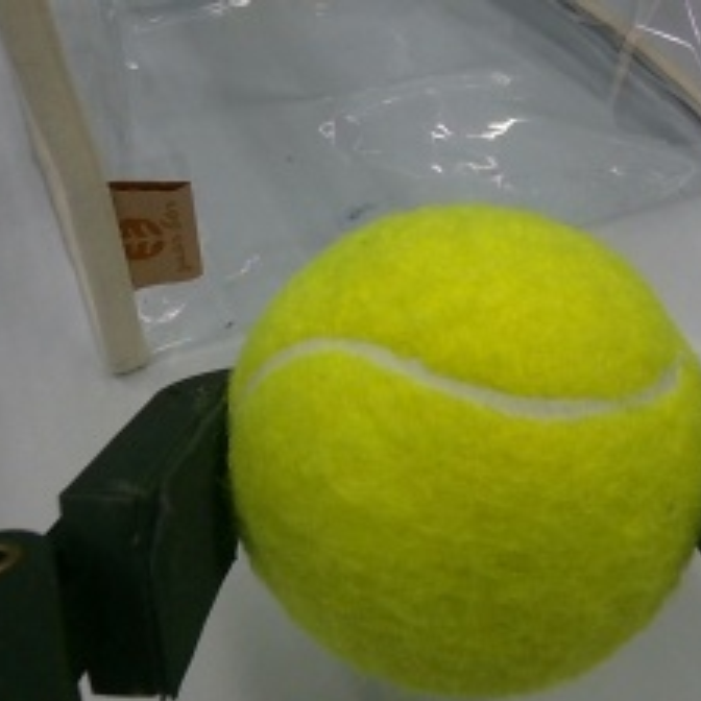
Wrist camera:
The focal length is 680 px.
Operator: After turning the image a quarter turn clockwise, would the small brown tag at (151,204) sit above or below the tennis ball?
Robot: above
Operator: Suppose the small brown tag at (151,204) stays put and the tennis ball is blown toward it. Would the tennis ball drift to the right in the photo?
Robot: no
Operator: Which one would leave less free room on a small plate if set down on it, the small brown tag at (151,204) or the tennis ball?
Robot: the tennis ball
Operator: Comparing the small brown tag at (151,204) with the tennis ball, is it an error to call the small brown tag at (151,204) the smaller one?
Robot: no
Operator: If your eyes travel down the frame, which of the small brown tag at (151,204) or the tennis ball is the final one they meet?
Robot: the tennis ball
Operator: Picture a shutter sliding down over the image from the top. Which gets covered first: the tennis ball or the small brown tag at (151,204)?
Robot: the small brown tag
